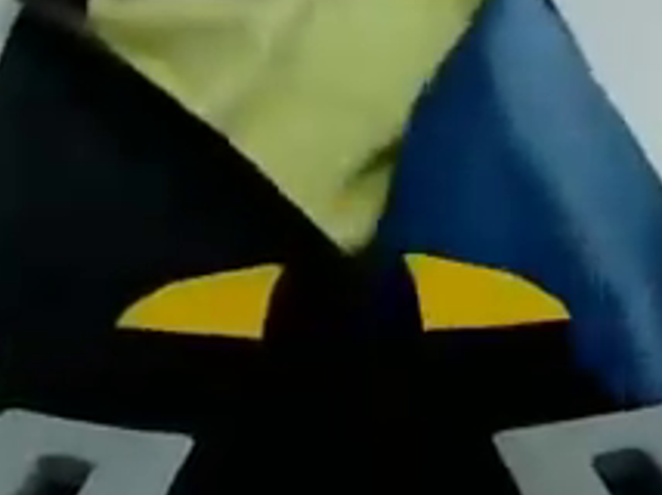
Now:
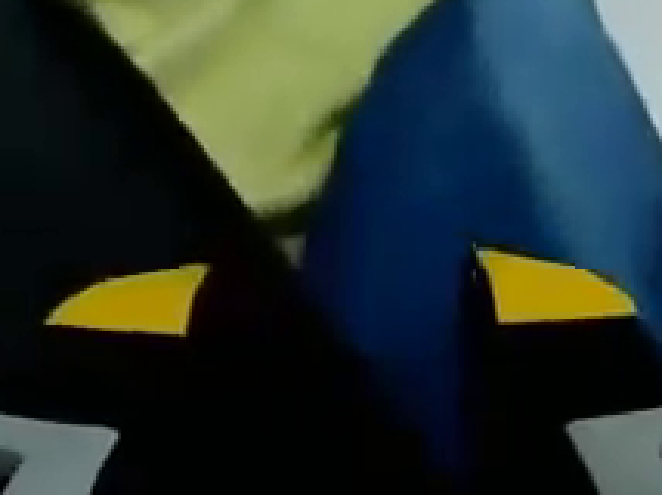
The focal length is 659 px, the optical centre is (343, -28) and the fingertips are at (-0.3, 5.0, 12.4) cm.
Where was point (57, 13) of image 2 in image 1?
[93, 67]
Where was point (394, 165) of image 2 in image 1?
[447, 205]
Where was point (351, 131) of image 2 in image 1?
[398, 177]
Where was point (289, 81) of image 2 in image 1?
[326, 134]
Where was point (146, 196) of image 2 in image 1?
[215, 250]
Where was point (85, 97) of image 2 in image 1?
[117, 144]
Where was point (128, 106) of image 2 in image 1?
[183, 154]
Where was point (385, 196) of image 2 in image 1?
[443, 234]
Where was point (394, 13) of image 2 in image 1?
[413, 66]
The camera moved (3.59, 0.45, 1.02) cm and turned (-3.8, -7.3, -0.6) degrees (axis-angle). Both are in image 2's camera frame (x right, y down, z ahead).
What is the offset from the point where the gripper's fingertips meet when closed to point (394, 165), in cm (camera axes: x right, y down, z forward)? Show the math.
Same point in image 1: (447, 205)
Lens distortion: large, but it has little effect on this depth
Without the rotation = (447, 205) rotated by (3.8, 7.3, 0.6) degrees = (530, 164)
Shift in x = 530 - 394 = 136 px
Pixels from centre = 530 - 343 = 187 px
Depth = (focal length · move right - pixels from centre · move ahead) / shift = (659 · 3.59 - 187 · 1.02) / 136 = (2365.81 - 190.74) / 136 = 2175.07 / 136 = 16.0 cm
Right of the camera ≈ 1.3 cm
Down from the camera ≈ 4.9 cm
Offset = (right, down, depth) - fingertips = (1.3, 4.9, 16.0) - (-0.3, 5.0, 12.4) = (1.6, -0.1, 3.6) cm
If I closed now, would that point be between the fingertips? no
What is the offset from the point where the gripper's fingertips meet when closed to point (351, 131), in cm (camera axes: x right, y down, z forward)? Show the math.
Same point in image 1: (398, 177)
Lens distortion: small
Without the rotation = (398, 177) rotated by (3.8, 7.3, 0.6) degrees = (480, 134)
Shift in x = 480 - 351 = 129 px
Pixels from centre = 480 - 343 = 137 px
Depth = (focal length · move right - pixels from centre · move ahead) / shift = (659 · 3.59 - 137 · 1.02) / 129 = (2365.81 - 139.74) / 129 = 2226.07 / 129 = 17.3 cm
Right of the camera = (x - centre x) · depth / focal length = (351 - 343) · 17.3 / 659 = 0.2 cm
Down from the camera = (y - centre y) · depth / focal length = (131 - (-28)) · 17.3 / 659 = 4.2 cm
Offset = (right, down, depth) - fingertips = (0.2, 4.2, 17.3) - (-0.3, 5.0, 12.4) = (0.5, -0.8, 4.9) cm
If I closed now, would that point be between the fingertips? no
